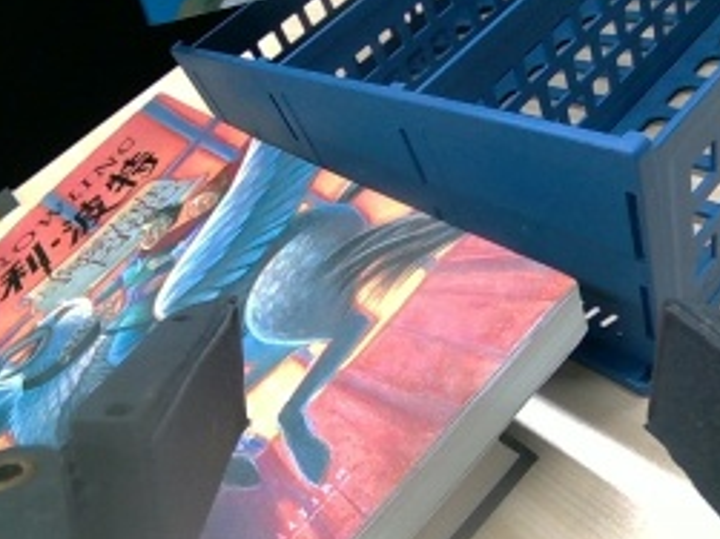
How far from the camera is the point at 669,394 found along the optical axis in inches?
3.57

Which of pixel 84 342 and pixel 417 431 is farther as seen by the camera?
pixel 84 342

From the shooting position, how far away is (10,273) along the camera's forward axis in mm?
271

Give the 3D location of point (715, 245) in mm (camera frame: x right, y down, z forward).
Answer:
(114, -8, 194)

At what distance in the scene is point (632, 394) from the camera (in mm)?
198

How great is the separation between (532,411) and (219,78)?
0.203m

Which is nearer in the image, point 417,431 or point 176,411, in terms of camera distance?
point 176,411

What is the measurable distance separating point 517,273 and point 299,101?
13.3cm

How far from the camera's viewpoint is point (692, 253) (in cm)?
17.4

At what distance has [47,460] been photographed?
2.54 inches

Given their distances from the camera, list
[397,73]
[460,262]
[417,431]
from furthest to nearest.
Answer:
[397,73] > [460,262] > [417,431]

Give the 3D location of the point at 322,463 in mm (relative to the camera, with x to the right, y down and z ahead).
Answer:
(-8, 44, 142)

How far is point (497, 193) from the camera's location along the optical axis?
7.19 inches

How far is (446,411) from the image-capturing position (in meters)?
0.137

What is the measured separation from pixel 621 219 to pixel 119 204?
20.1 centimetres

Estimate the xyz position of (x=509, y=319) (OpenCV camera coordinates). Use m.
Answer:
(0.035, 0.012, 0.145)

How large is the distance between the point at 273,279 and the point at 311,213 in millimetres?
27

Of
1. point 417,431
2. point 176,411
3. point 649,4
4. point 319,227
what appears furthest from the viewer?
point 649,4

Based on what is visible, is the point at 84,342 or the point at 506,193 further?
the point at 84,342

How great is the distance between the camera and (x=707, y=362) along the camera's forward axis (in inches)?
3.18

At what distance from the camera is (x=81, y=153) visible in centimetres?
53.4

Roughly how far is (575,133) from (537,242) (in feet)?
0.154

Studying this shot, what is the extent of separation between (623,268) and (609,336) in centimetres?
3.8
